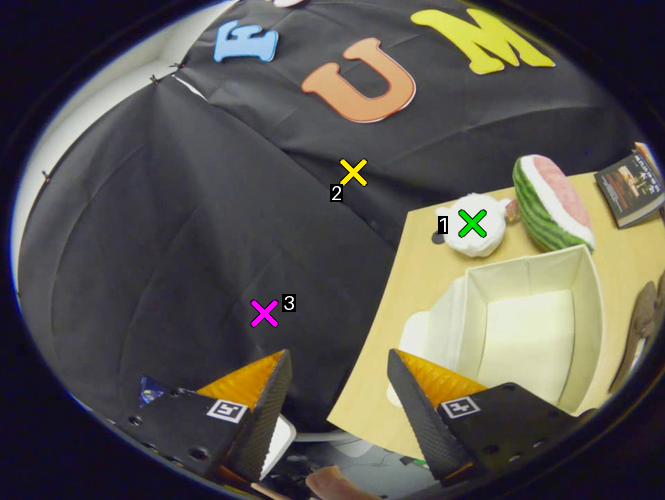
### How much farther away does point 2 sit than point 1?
408 mm

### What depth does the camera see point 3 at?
846 mm

